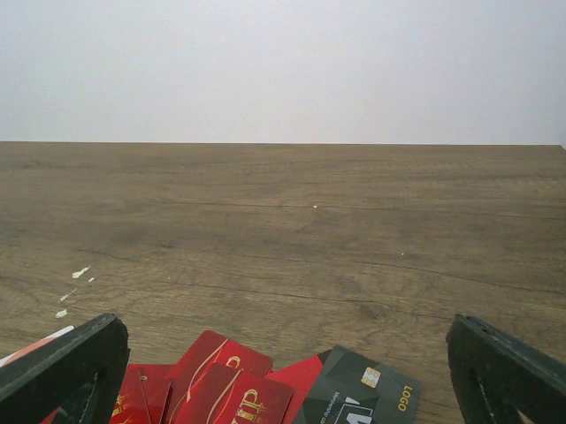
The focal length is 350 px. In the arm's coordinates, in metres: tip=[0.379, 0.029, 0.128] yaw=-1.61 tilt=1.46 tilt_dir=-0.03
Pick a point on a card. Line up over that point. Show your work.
Card: at (358, 390)
Going straight down, the gripper lands: below the picture
Error right in the picture ≈ 0.035 m
Error up in the picture ≈ 0.050 m
Picture right, in the arm's axes = (cos(yaw), sin(yaw)) = (cos(-1.61), sin(-1.61)) = (-0.039, -0.999)
Picture up, in the arm's axes = (-sin(yaw), cos(yaw)) = (0.999, -0.039)
Move = error right × picture right + error up × picture up = 0.035 × (-0.039, -0.999) + 0.050 × (0.999, -0.039) = (0.049, -0.037) m
Goal = tip + move = (0.379, 0.029) + (0.049, -0.037) = (0.428, -0.008) m
Distance to move = √(0.049² + (-0.037)²) = 0.061 m
Lined up already (within 0.02 m)? 0.061 ≥ 0.02, so no
